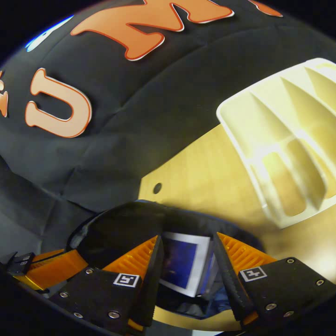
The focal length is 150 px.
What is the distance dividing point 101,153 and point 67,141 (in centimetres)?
16.2

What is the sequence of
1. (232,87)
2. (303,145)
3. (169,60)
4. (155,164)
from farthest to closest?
(155,164) → (232,87) → (169,60) → (303,145)

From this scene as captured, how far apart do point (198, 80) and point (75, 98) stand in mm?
365

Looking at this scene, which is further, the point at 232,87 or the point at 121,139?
the point at 121,139

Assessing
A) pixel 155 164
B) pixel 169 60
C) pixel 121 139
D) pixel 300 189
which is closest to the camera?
pixel 300 189

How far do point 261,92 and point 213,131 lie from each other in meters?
0.309

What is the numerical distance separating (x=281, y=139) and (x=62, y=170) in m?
0.812

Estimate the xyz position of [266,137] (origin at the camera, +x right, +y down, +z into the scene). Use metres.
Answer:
(0.223, -0.082, 0.280)

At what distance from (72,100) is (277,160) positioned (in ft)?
1.926

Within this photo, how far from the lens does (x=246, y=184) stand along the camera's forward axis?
301mm

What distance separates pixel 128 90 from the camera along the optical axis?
35.8 cm

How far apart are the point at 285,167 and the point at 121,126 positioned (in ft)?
1.613

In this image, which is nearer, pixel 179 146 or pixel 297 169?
pixel 297 169

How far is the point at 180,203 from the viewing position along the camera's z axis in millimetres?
437

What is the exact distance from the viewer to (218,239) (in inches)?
4.83

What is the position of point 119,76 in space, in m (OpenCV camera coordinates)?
(-0.136, -0.280, 0.315)

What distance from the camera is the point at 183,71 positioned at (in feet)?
1.039

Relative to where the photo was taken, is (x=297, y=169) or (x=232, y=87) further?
(x=232, y=87)

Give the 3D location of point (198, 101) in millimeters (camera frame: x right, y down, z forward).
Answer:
(91, -231, 406)

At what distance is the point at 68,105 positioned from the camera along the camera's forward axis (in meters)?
0.359

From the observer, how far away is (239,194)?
0.986ft

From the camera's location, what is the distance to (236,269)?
0.069 m

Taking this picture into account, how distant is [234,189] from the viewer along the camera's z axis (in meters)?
0.320
